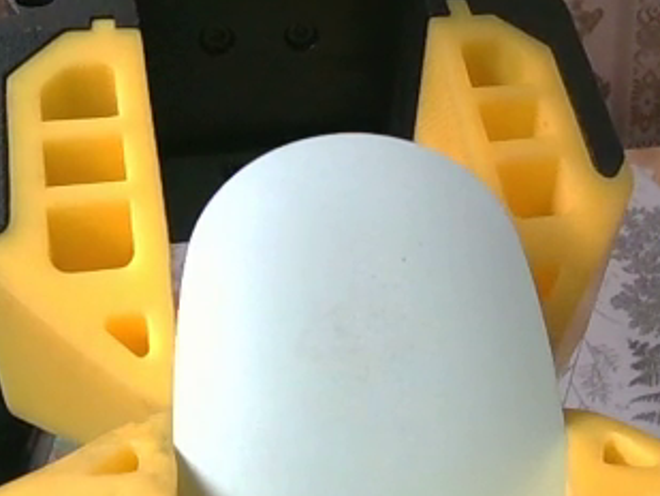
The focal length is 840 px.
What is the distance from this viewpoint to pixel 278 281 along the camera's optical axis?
0.091m

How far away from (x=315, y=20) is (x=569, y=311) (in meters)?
0.076

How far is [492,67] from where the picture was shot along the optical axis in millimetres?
143

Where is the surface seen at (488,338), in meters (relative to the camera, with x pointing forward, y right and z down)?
(0.089, 0.017, 0.009)

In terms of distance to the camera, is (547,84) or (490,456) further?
(547,84)

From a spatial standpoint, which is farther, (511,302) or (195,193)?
(195,193)

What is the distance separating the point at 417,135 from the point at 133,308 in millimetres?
71

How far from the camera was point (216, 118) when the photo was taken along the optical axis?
0.166 metres

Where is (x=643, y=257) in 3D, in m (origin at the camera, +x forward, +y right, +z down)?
(0.598, 0.226, 0.007)

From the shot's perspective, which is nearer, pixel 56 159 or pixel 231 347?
pixel 231 347

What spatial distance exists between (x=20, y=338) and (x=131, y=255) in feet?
0.056

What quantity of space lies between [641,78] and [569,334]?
70.6 centimetres

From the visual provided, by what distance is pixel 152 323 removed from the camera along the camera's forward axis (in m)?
0.102

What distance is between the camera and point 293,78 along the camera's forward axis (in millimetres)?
164

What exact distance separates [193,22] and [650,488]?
0.371 feet

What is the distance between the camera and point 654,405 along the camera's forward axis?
49.4cm

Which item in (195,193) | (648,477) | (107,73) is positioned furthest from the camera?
(195,193)

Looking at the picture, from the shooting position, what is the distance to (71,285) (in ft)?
0.345

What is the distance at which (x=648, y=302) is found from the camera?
562 mm

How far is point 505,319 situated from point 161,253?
45mm

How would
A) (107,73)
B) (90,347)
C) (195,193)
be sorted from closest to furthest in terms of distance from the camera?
(90,347) < (107,73) < (195,193)

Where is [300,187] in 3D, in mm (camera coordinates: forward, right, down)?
(96, -3, -7)

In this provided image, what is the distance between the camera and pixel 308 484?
0.081 m
